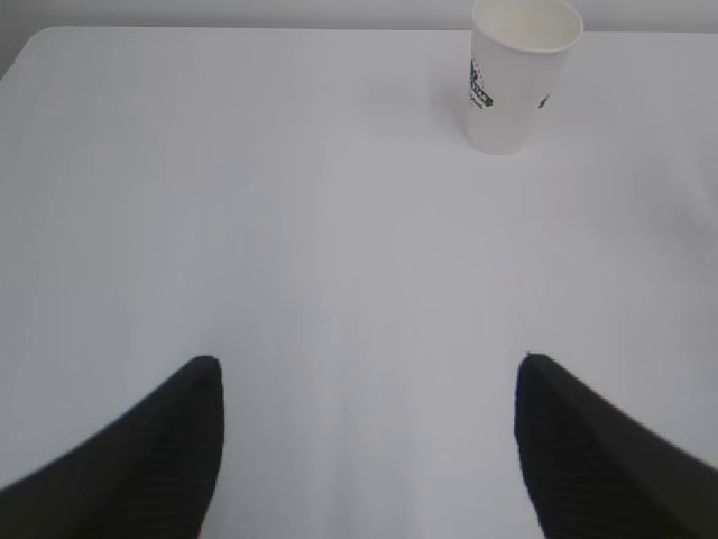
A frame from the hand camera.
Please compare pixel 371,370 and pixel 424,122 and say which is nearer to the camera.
Pixel 371,370.
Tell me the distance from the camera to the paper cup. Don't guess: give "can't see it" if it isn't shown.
42.6 cm.
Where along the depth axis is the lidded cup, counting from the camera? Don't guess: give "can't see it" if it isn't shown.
can't see it
